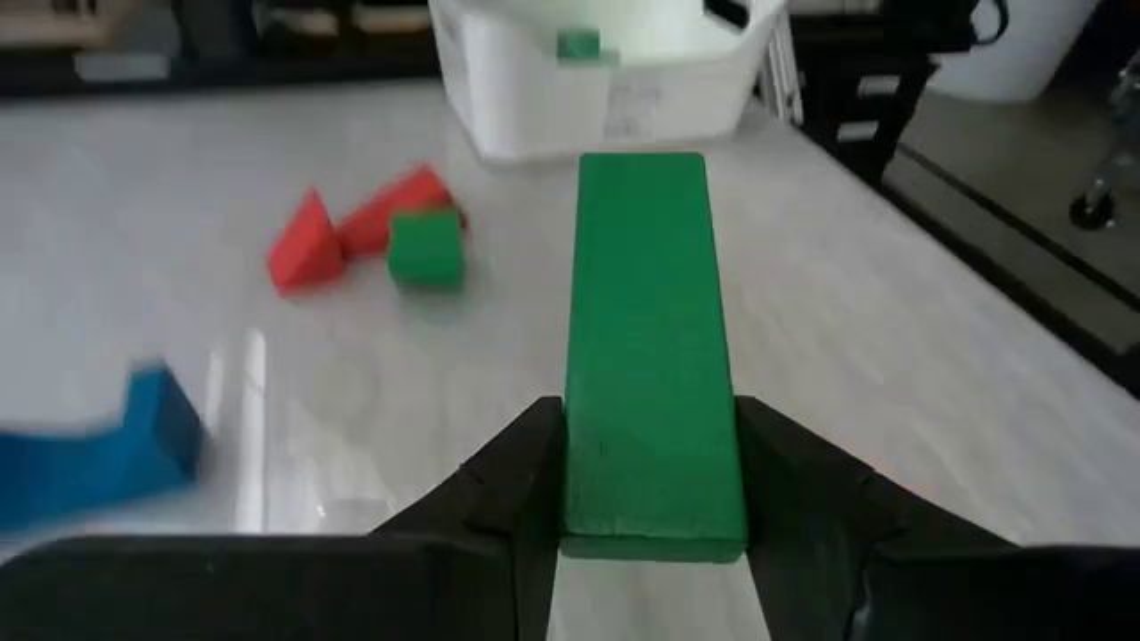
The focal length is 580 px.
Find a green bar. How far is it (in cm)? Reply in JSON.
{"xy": [654, 495], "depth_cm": 8.7}
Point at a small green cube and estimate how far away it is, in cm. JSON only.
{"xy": [424, 248], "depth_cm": 24.4}
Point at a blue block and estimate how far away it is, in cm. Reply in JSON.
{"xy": [129, 462], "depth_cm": 16.5}
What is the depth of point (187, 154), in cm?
32.6
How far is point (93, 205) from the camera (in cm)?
28.6
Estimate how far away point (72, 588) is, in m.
0.04
